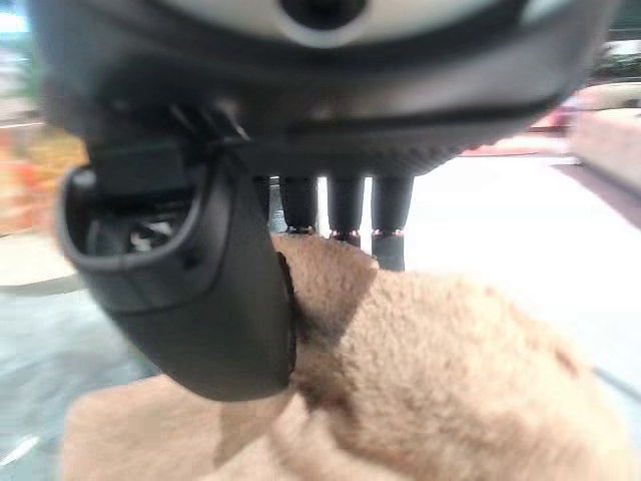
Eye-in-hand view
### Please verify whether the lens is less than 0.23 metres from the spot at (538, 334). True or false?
True.

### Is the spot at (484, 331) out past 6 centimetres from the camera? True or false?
True.

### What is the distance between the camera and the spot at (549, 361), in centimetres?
Approximately 9 centimetres.

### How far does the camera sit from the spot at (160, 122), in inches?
The spot at (160, 122) sits about 2 inches away.

